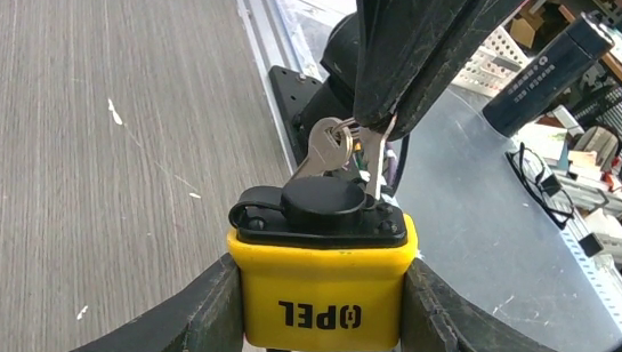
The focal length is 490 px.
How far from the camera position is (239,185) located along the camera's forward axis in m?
0.41

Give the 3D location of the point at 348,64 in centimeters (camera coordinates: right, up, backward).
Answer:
(3.2, 9.3, -41.9)

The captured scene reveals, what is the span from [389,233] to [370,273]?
0.44 inches

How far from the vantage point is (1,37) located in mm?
373

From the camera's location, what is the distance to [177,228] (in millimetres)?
347

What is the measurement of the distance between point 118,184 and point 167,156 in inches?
2.09

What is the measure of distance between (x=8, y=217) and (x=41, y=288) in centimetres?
4.9

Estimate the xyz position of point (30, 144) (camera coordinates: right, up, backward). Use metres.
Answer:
(-0.182, 0.020, -0.327)

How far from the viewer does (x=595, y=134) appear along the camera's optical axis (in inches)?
127.15

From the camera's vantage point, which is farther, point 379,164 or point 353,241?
point 379,164

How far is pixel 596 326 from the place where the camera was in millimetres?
587

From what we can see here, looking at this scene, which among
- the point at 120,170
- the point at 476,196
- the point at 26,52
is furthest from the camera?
the point at 476,196

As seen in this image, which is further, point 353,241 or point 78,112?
point 78,112

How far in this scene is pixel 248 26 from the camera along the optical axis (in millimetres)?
591

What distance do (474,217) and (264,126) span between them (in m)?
0.28

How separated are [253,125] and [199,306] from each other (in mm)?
382

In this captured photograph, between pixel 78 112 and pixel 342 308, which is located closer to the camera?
pixel 342 308

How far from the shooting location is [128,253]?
12.31 inches

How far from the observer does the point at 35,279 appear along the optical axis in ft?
0.89

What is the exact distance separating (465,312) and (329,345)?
0.161ft

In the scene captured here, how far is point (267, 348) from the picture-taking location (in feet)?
0.44

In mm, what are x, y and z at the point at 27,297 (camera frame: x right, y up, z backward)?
(-151, -65, -263)

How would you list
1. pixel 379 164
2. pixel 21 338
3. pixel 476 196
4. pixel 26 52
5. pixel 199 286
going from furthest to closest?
pixel 476 196, pixel 26 52, pixel 21 338, pixel 379 164, pixel 199 286
